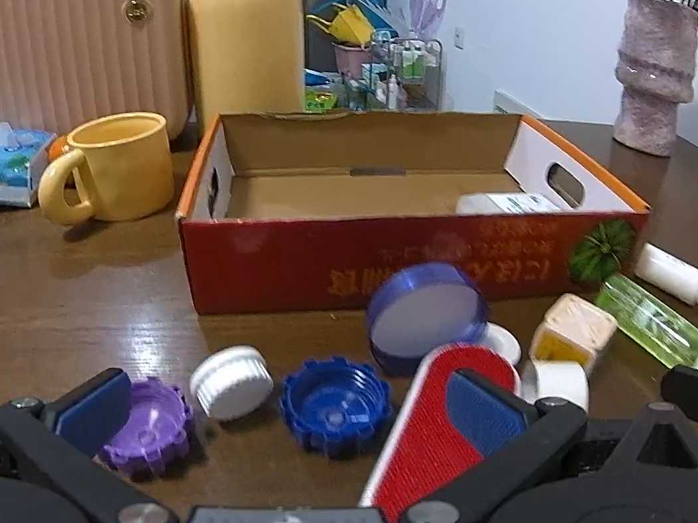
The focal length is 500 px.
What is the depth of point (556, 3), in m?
1.11
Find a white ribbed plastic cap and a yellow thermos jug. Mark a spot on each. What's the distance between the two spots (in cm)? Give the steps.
White ribbed plastic cap: pixel (231, 381), depth ≈ 22.6 cm
Yellow thermos jug: pixel (246, 4), depth ≈ 50.5 cm
Gap in the image plane ≈ 33.7 cm
Depth gap = 50.5 − 22.6 = 27.9 cm
Straight-line distance = √(gap in the image plane² + depth gap²) = √(33.7² + 27.9²) = 43.8 cm
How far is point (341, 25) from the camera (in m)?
2.58
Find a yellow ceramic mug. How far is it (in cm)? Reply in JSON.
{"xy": [117, 157], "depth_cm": 40.5}
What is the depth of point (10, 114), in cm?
52.4
